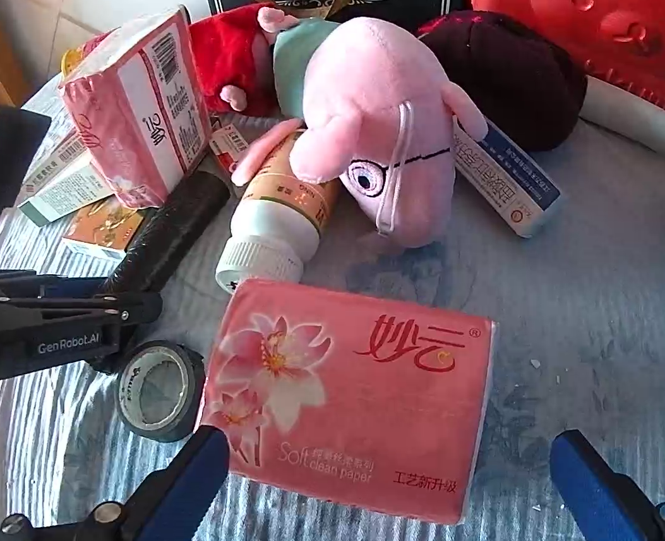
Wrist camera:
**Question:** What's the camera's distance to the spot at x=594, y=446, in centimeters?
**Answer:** 15.9 cm

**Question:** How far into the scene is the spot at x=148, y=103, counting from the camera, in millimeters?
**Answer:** 202 mm

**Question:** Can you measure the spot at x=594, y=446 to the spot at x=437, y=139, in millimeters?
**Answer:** 180 mm

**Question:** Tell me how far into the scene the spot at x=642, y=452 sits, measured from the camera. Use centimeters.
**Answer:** 15.0 cm

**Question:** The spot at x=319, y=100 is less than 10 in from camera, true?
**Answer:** yes

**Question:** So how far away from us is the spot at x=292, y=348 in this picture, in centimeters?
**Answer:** 15.6 cm

